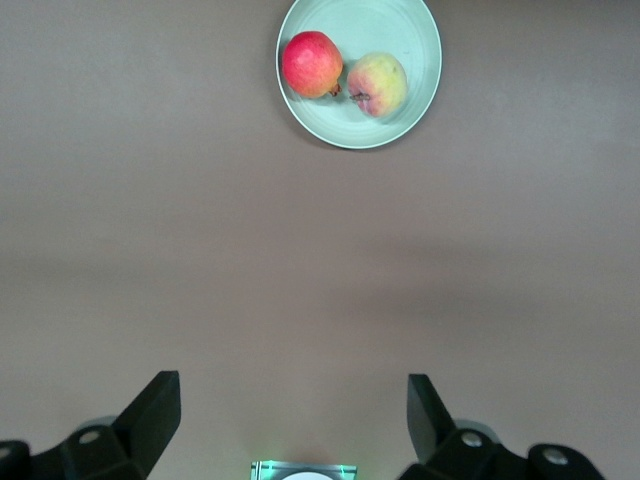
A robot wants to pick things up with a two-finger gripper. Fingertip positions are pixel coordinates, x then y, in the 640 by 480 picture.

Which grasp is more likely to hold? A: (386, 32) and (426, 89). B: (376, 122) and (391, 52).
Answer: B

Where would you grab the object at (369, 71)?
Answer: [[356, 57], [398, 111]]

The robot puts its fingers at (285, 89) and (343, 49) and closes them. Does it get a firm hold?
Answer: Yes

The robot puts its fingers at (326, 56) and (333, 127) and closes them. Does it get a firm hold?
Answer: No

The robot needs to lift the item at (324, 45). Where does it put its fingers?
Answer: [[276, 63], [346, 69]]

